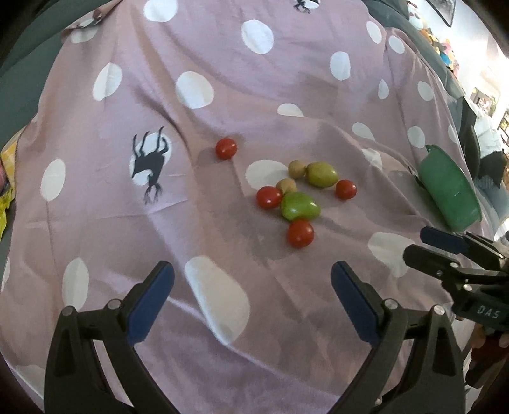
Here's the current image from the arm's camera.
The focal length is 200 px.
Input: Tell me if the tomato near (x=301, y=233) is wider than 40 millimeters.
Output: No.
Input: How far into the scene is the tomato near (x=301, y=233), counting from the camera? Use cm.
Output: 18.9 centimeters.
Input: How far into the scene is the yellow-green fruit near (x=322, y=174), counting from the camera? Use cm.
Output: 24.2 centimeters.
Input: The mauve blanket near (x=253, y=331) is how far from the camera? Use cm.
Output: 12.0 centimeters.
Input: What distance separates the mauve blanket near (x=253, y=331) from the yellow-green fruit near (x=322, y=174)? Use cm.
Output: 20.0 centimeters.
